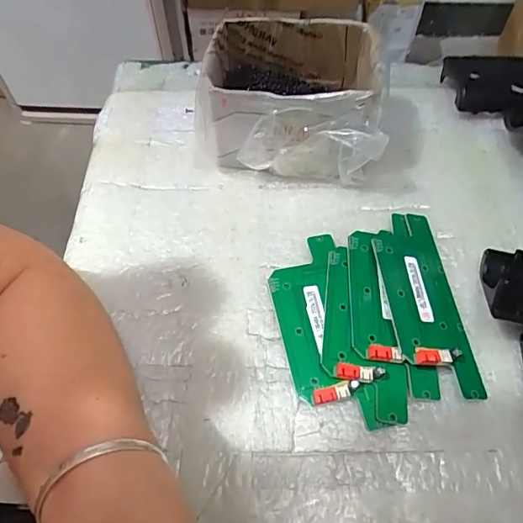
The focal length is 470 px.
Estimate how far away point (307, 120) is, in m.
0.333
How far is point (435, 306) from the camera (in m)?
0.305
